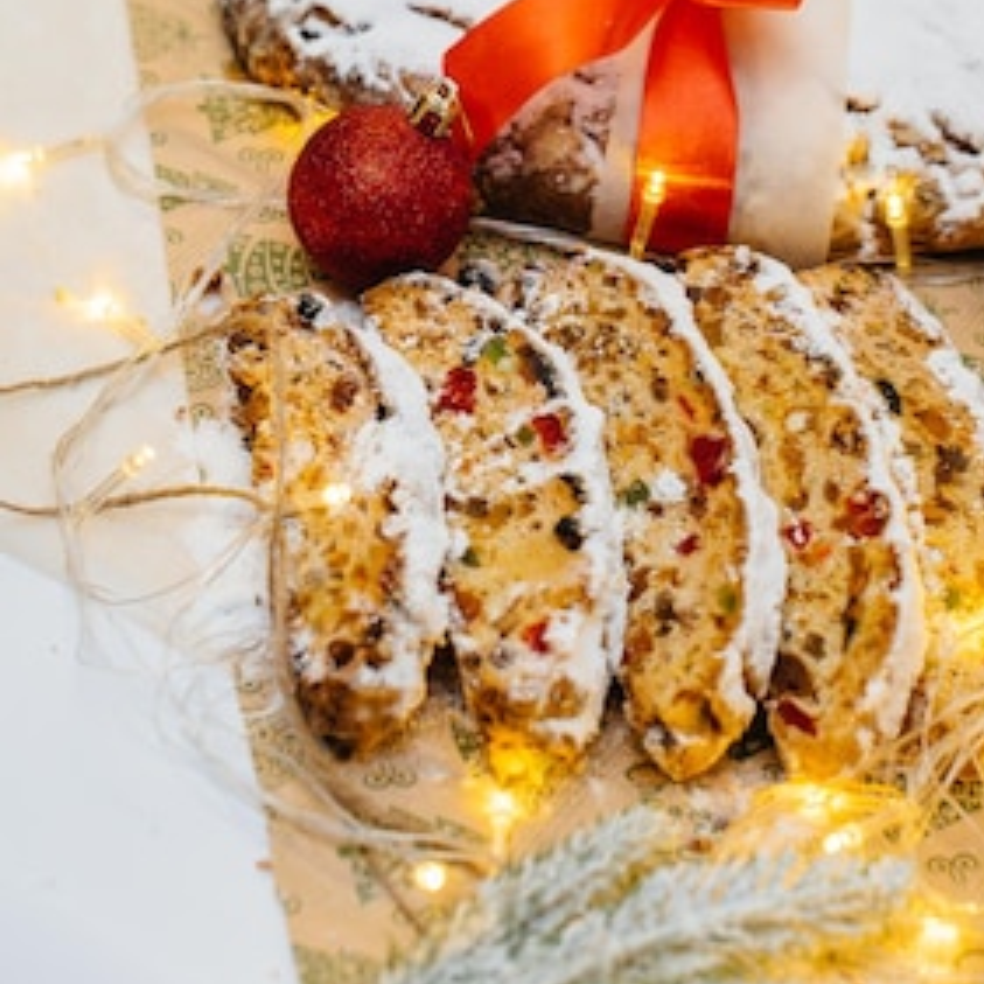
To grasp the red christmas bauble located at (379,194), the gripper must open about fifty-one millimetres.
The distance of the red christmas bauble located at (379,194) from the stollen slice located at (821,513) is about one hundred fifty-two millimetres.
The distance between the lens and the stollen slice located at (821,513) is nine hundred fifty-seven millimetres.
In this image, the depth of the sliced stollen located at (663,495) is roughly nine hundred fifty-nine millimetres.
